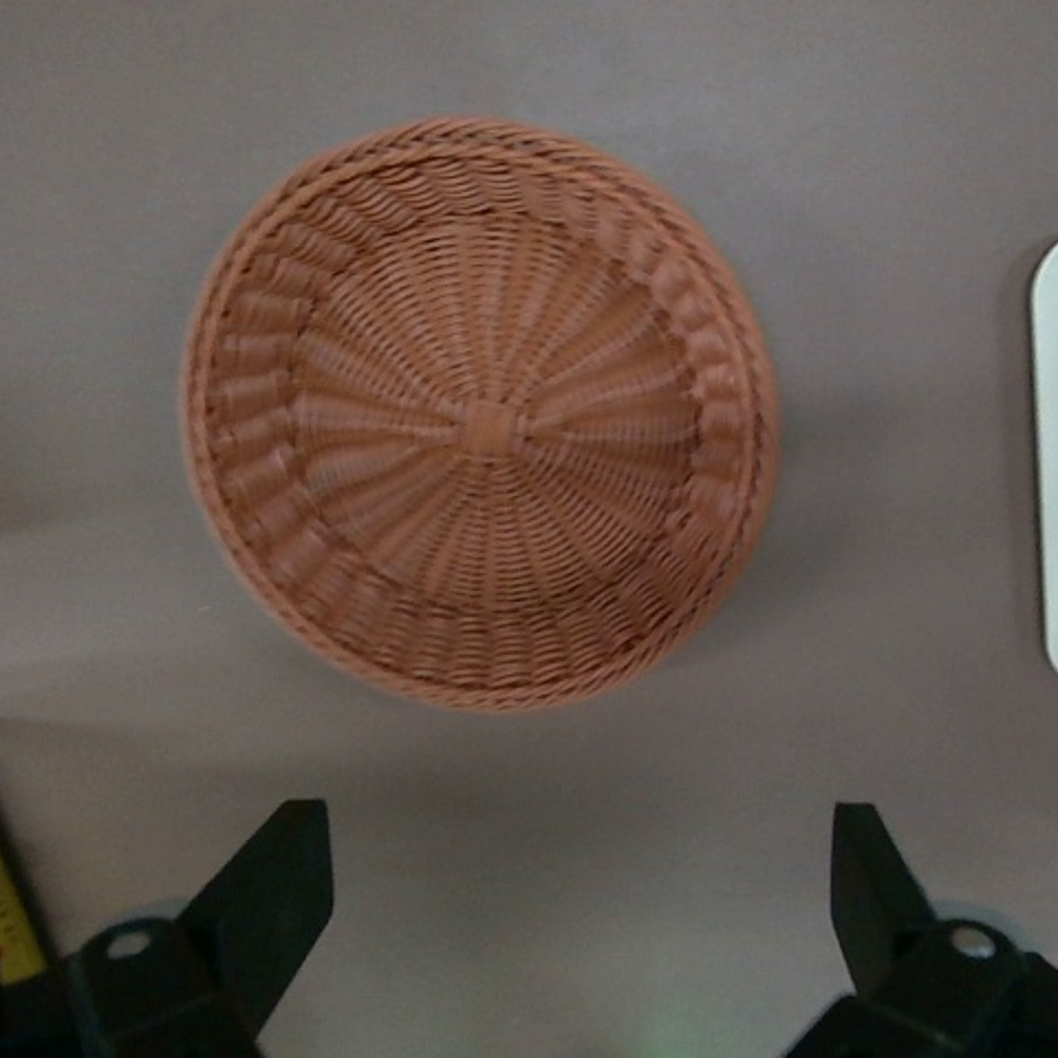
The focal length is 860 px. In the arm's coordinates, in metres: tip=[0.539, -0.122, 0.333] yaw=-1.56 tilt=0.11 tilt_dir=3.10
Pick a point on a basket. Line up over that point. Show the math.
Basket: pixel (481, 408)
Going straight down, the gripper lands at: (628, 480)
Gap right in the picture ≈ -0.078 m
Gap up in the picture ≈ 0.040 m
Picture right, in the arm's axes = (cos(yaw), sin(yaw)) = (cos(-1.56), sin(-1.56)) = (0.011, -1.000)
Picture up, in the arm's axes = (-sin(yaw), cos(yaw)) = (1.000, 0.011)
Move = gap right × picture right + gap up × picture up = -0.078 × (0.011, -1.000) + 0.040 × (1.000, 0.011) = (0.039, 0.078) m
Target = tip + move = (0.539, -0.122) + (0.039, 0.078) = (0.578, -0.044) m
Distance to move = √(0.039² + 0.078²) = 0.087 m
Lined up before the move (within 0.02 m)? 0.087 ≥ 0.02, so no
